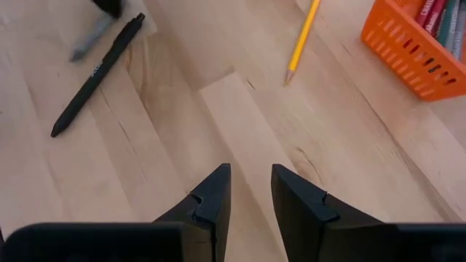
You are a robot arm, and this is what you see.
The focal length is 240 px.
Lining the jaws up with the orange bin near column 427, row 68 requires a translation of 14.5 centimeters to the right and 3.8 centimeters up.
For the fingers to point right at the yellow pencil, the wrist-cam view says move up.
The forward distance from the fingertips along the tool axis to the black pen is 15.6 centimeters.
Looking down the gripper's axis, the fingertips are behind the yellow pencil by 16.7 centimeters.
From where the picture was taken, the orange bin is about 18.7 centimeters away.
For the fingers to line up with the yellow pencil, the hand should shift 6.9 centimeters to the right.
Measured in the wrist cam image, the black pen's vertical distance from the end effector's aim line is 6.4 centimeters up.
